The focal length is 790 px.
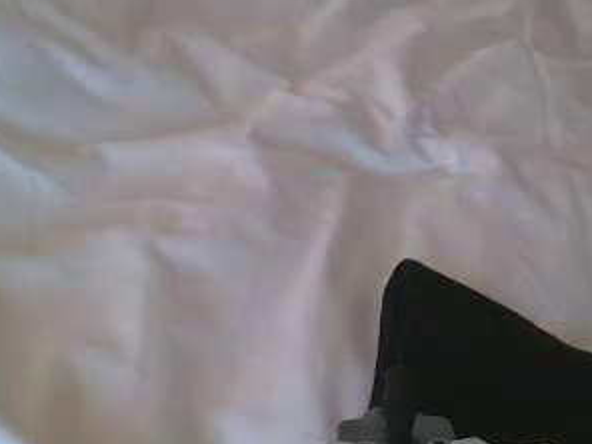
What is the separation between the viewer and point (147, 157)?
397mm

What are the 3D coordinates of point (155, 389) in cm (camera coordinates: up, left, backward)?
(-5.8, 4.8, -27.4)

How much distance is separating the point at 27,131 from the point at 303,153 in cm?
13.9

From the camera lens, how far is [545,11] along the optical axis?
95.9cm

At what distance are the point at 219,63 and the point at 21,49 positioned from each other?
14.1 cm

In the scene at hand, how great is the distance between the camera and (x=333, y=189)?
0.406 metres

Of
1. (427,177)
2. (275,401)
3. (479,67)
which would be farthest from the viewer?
(479,67)

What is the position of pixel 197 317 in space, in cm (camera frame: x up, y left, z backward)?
(-3.7, 3.8, -30.8)

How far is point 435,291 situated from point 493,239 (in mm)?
89

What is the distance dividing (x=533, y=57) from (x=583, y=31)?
0.280 m

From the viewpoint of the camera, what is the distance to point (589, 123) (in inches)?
25.43

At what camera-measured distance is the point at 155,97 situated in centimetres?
45.1

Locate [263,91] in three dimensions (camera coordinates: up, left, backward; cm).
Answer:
(8.2, 2.0, -50.0)

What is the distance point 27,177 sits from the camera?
0.361m

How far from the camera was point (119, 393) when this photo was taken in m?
0.268

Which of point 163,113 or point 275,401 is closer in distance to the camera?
point 275,401

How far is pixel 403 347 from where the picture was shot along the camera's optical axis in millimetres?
321

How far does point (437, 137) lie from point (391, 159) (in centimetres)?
6.4

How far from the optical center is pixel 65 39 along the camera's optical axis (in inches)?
17.03

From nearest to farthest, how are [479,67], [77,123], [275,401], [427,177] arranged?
[275,401]
[77,123]
[427,177]
[479,67]

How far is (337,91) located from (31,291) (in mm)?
280

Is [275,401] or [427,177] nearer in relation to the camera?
[275,401]

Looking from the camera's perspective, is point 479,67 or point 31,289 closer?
point 31,289
